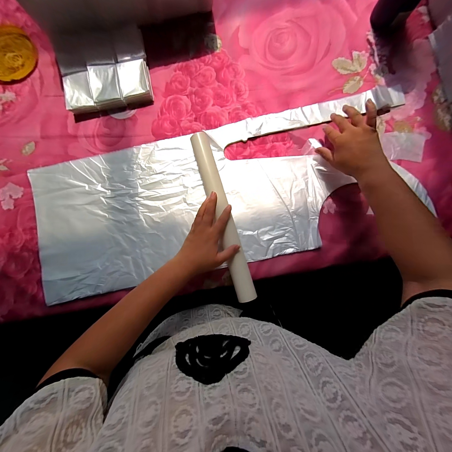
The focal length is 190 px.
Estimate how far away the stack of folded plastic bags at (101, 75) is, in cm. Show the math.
Edges: (61, 76), (146, 61)
Actual size ~ 20.0 cm
Apparent size = sqrt((146 - 61)**2 + (76 - 61)**2) = 86 px
Distance from the camera = focal length * actual size / apparent size = 190 * 20.0 / 86 = 44.2 cm
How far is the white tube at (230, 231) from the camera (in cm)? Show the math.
Edges: (196, 132), (248, 302)
Actual size ~ 36.8 cm
Apparent size = sqrt((248 - 196)**2 + (302 - 132)**2) = 178 px
Distance from the camera = focal length * actual size / apparent size = 190 * 36.8 / 178 = 39.3 cm
